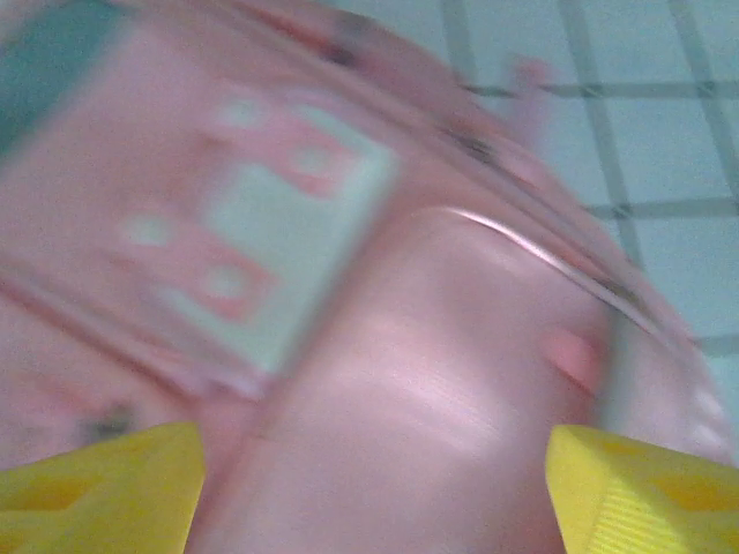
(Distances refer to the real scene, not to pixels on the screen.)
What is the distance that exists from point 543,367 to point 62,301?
0.17 m

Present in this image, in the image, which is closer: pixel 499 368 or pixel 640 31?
pixel 499 368

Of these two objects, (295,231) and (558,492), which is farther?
(295,231)

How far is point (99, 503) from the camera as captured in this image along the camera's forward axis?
0.06 meters

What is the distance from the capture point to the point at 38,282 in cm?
15.9

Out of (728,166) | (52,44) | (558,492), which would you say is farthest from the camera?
(728,166)

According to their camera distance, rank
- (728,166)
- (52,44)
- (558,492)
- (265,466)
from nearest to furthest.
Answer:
(558,492) < (265,466) < (52,44) < (728,166)

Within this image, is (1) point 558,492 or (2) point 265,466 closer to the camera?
(1) point 558,492

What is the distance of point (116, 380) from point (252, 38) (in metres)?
0.14

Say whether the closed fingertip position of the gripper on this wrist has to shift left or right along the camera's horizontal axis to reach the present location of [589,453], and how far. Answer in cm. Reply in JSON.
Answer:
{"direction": "right", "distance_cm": 3.7}

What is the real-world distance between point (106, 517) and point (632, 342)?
17.6 cm

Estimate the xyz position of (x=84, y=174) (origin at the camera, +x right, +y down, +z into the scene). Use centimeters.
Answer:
(-10.3, -3.8, 16.5)

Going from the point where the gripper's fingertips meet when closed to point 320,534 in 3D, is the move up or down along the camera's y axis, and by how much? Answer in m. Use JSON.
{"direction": "down", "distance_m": 0.052}

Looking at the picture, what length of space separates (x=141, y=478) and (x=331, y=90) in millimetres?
158

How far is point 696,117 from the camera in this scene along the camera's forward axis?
13.83 inches

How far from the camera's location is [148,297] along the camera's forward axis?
0.519ft

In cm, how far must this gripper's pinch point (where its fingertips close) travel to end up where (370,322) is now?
7.7

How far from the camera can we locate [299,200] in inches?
6.80

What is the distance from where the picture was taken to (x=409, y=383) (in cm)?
16.6

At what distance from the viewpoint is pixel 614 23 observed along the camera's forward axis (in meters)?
0.37

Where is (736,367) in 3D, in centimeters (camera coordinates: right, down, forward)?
(24.6, 5.9, 30.2)

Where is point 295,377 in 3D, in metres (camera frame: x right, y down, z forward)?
(-0.025, 0.034, 0.159)

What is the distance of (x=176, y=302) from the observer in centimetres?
15.9

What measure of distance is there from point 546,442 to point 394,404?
0.187ft

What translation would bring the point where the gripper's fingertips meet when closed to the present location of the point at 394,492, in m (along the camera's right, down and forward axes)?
(0.008, 0.040, 0.066)

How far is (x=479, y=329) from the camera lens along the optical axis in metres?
0.17

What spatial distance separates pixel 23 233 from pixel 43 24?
8.4 centimetres
